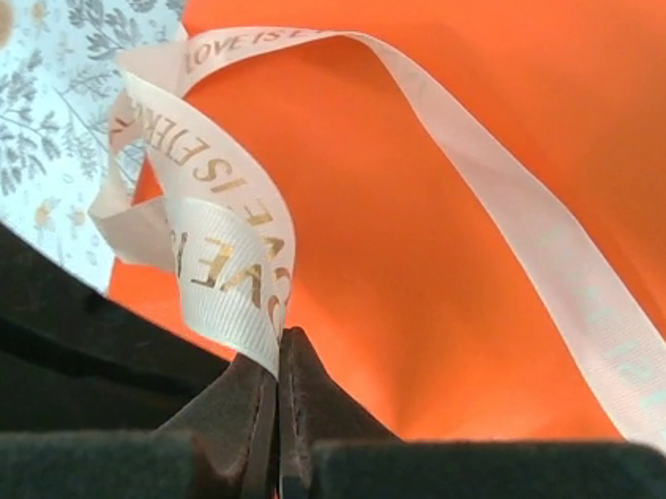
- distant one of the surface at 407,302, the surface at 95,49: surface at 95,49
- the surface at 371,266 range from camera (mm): 226
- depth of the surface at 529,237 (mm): 198
